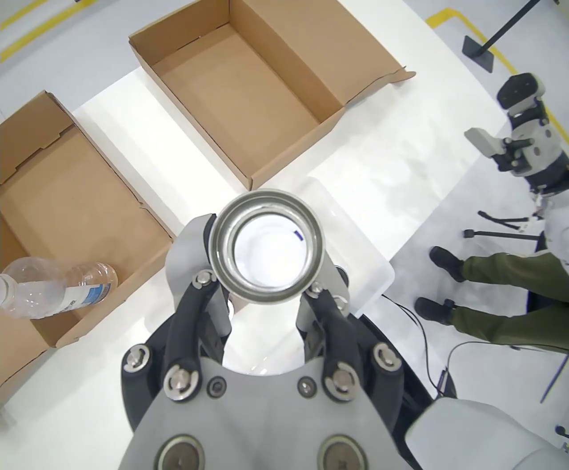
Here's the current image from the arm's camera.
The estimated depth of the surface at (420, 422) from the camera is 415 millimeters.
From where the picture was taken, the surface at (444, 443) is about 346 millimeters away.
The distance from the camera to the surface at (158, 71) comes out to 383 millimeters.
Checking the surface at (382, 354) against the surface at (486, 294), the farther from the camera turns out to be the surface at (486, 294).
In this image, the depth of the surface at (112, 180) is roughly 353 millimeters.
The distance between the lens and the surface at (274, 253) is 95 millimeters.
